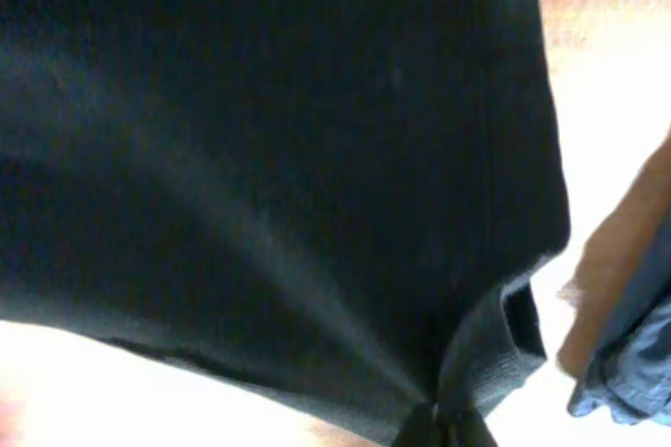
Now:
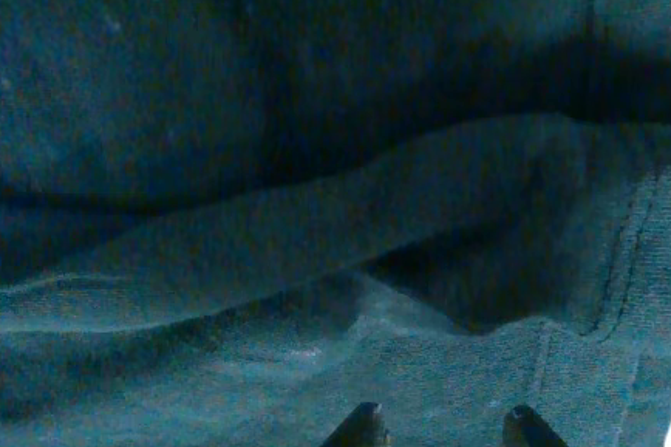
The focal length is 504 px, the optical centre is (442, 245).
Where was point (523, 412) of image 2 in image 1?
on the gripper
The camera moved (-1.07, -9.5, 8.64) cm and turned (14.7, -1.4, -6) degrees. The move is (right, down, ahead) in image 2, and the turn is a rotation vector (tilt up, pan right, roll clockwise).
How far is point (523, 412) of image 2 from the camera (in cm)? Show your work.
Match in image 1: it moves with the camera, so can't triangulate
Depth by eye ≈ 8.7 cm
